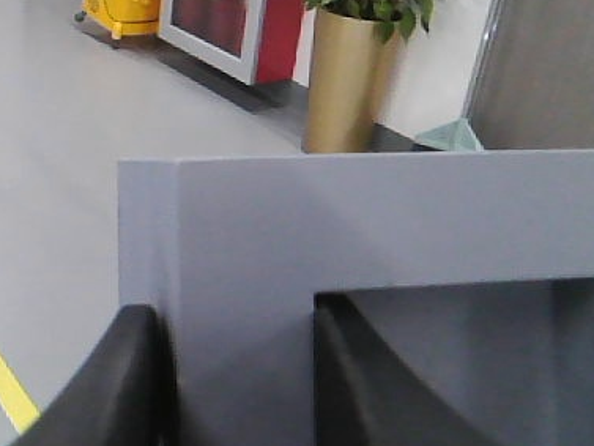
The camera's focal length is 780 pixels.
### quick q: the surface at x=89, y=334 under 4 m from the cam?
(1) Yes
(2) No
1

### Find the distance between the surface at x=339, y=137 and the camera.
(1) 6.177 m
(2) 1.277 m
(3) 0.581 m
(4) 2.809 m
4

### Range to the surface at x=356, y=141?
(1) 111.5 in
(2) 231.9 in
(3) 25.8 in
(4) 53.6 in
1

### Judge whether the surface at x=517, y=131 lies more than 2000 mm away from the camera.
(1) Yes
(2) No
1

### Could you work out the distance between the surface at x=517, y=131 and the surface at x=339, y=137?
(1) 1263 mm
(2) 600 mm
2

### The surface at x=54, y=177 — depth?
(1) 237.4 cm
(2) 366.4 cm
1

